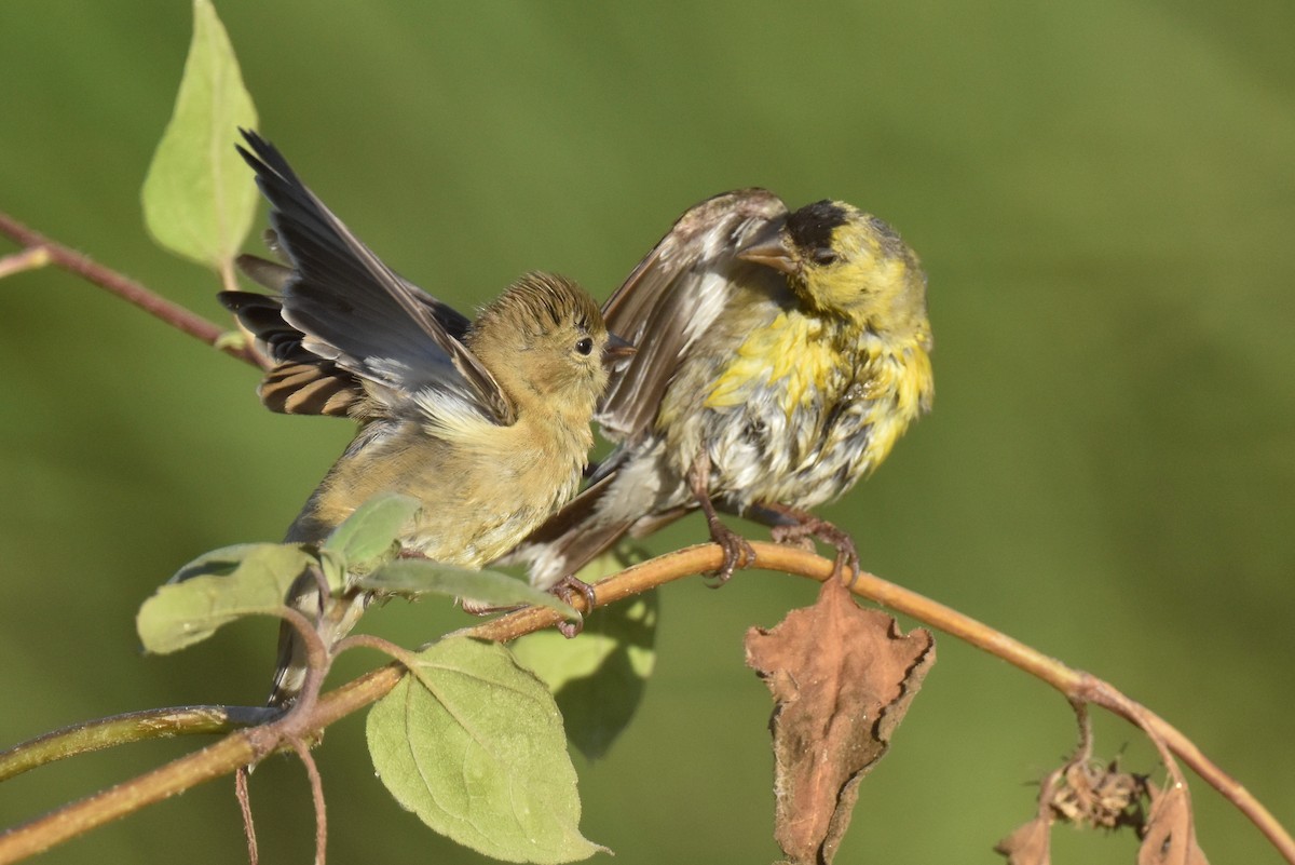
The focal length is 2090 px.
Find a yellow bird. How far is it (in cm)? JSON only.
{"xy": [752, 379], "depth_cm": 34.0}
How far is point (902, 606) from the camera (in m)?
0.25
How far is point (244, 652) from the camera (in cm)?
36.8
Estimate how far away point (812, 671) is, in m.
0.25
